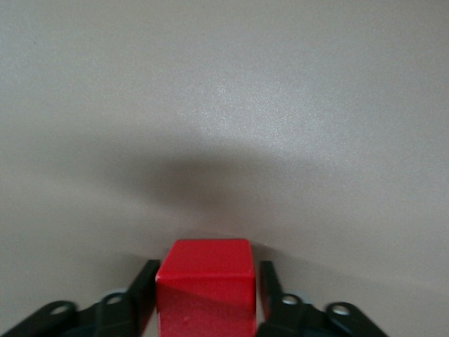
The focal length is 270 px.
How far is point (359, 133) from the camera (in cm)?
16.1
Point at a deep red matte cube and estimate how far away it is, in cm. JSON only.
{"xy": [205, 277], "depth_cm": 12.5}
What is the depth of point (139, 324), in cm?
11.9
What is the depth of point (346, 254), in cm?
17.0
